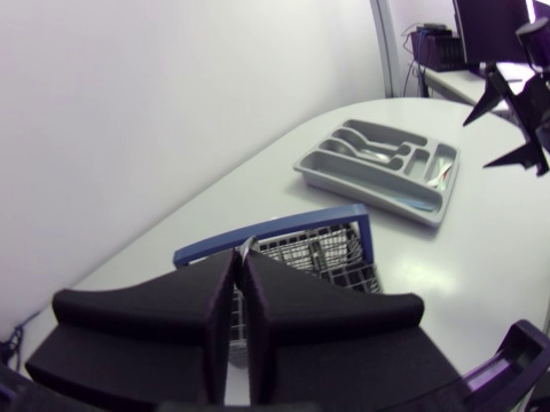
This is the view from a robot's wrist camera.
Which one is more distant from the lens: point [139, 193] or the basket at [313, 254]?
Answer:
point [139, 193]
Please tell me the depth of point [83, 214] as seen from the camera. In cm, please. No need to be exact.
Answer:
approx. 51 centimetres
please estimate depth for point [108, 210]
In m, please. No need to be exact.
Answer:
approx. 0.56 metres
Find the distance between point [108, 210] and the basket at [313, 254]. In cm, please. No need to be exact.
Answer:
approx. 52 centimetres
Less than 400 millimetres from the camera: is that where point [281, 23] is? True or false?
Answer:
false
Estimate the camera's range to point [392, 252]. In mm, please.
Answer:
approx. 434 millimetres
